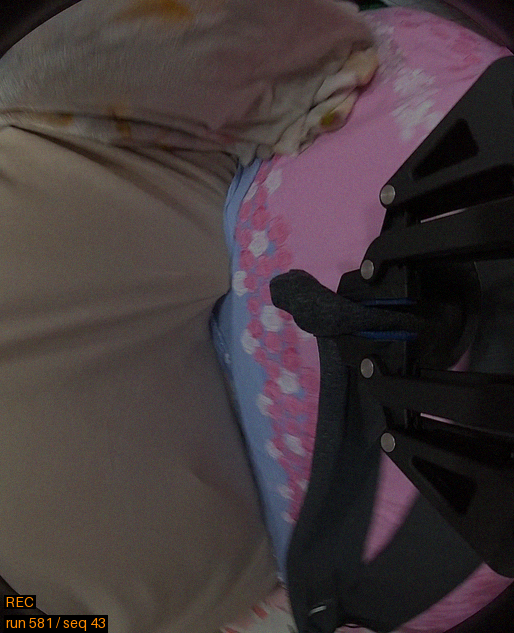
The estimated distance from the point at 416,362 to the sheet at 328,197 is 225 millimeters.
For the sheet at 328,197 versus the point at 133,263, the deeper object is the point at 133,263.
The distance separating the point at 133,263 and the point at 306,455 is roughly 374 millimeters.
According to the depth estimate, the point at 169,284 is 325 millimeters from the camera.
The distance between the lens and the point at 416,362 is 69 millimeters.
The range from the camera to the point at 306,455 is 328 millimeters.
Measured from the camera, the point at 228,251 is 394 millimeters away.
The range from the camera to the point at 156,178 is 304 millimeters.
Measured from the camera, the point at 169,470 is 290 millimeters away.
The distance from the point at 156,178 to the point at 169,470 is 437 millimeters.
